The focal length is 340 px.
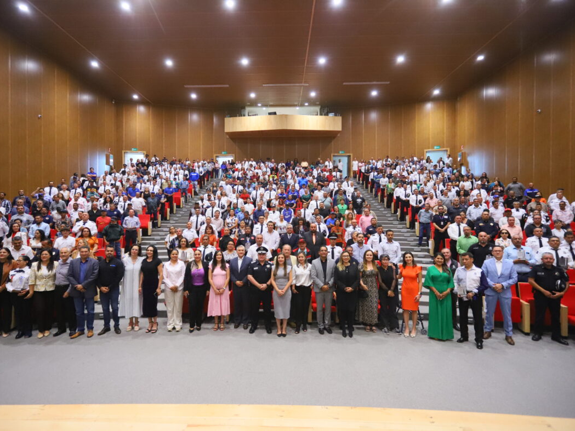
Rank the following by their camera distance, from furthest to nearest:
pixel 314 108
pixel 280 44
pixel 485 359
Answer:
pixel 314 108 > pixel 280 44 > pixel 485 359

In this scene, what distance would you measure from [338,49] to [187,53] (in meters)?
5.55

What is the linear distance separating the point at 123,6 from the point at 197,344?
9.29 m

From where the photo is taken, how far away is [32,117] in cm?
1202

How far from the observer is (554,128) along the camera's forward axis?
37.2 feet

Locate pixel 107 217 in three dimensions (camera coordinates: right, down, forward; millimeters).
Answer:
(-4667, 43, 8630)

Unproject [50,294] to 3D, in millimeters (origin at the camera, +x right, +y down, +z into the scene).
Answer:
(-3756, 1257, 5244)

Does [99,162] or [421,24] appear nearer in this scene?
[421,24]

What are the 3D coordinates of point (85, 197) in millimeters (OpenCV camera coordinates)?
(-6752, -584, 11105)

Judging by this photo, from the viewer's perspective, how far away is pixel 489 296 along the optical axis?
5.34m

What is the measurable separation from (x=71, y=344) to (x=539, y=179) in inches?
565

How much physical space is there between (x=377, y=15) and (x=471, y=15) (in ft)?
8.66

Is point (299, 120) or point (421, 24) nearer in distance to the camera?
point (421, 24)

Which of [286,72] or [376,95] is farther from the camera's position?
[376,95]

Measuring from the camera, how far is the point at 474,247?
6.60 metres

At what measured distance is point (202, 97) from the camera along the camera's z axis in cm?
1872

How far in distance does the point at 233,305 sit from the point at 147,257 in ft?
5.55

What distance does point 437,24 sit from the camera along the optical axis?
10.5m

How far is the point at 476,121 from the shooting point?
652 inches

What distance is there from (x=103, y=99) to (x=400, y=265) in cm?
1788

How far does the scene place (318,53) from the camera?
12.7 m

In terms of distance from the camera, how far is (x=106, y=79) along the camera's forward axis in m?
15.4

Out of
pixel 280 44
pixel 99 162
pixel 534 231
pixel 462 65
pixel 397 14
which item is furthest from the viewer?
pixel 99 162
